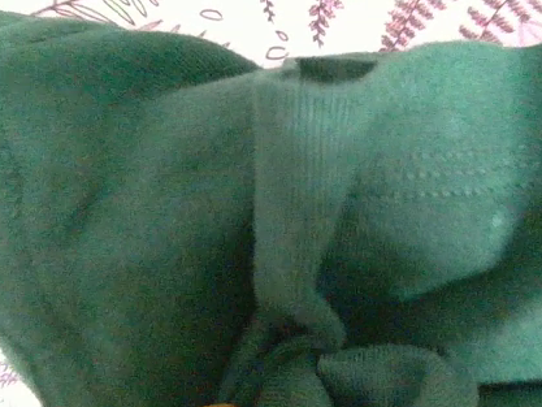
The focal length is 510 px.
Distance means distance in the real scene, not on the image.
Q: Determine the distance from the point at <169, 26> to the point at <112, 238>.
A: ~5.3 centimeters
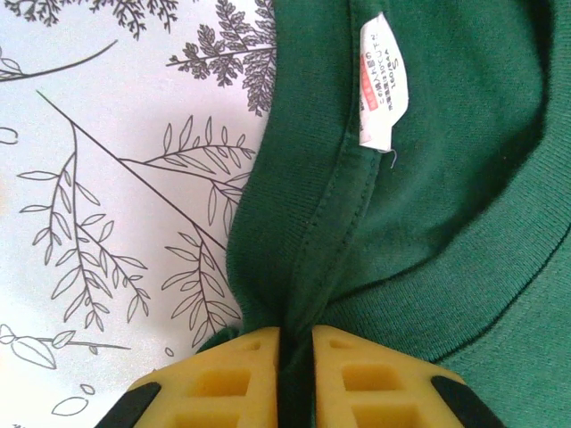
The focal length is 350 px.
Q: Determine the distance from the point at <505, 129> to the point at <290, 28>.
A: ~6.8 centimeters
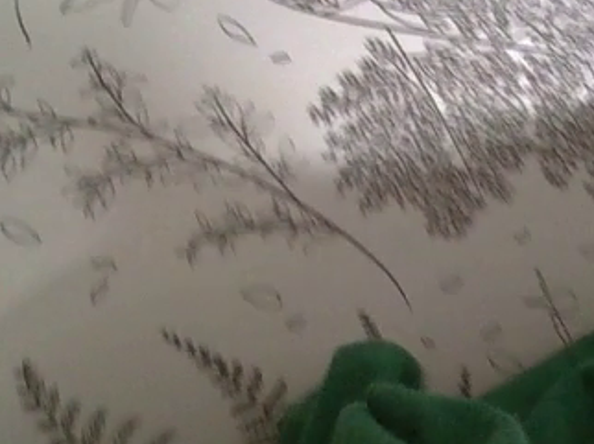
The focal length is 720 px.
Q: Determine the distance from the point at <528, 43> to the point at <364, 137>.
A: ~4.8 centimeters
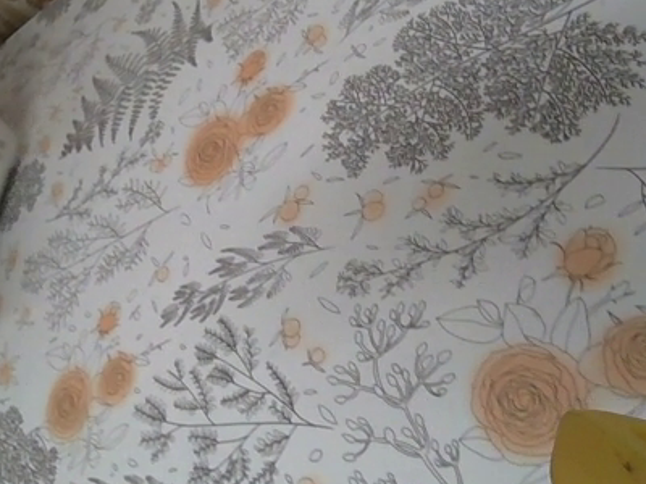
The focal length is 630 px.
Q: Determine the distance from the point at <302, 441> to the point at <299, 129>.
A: ~15.6 centimeters
